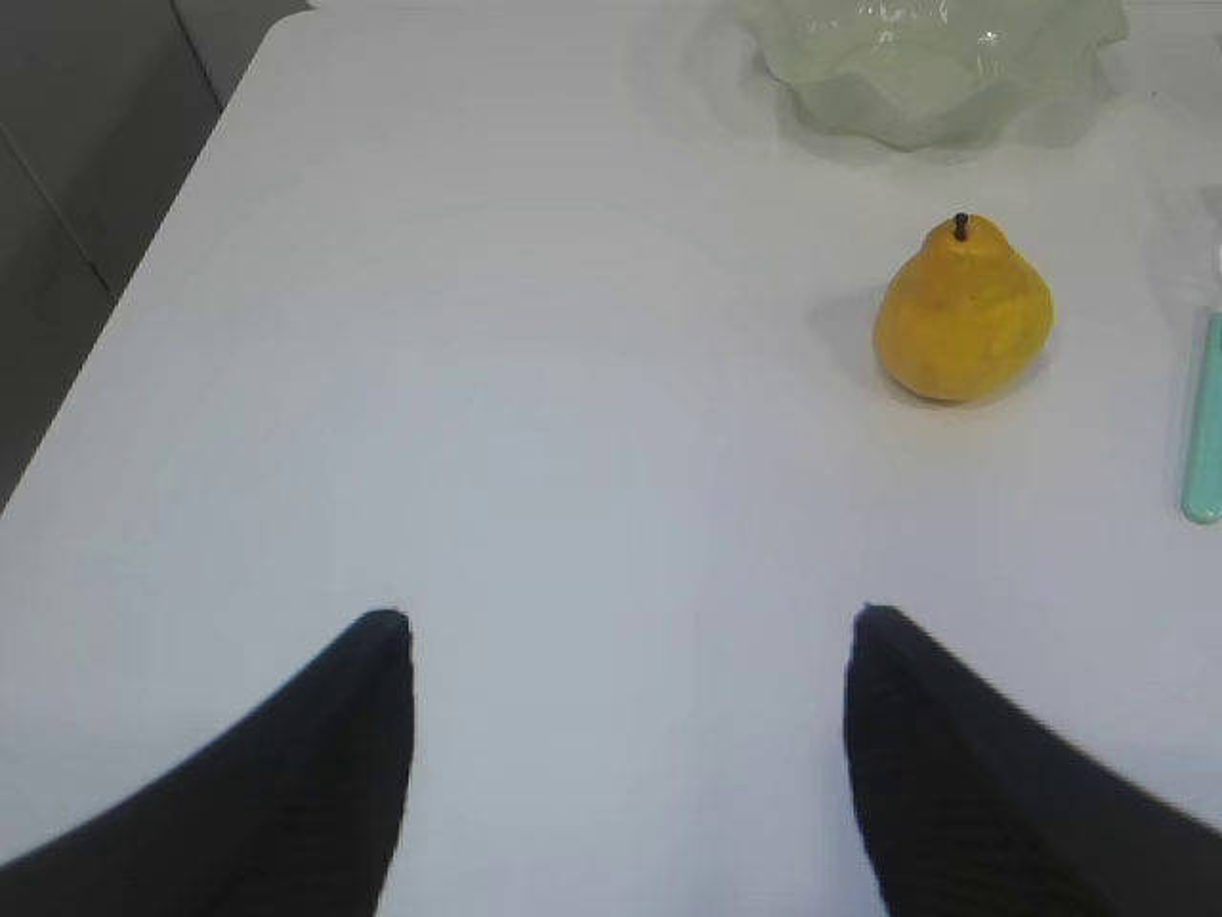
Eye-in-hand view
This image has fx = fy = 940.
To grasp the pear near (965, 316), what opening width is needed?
2.8 inches

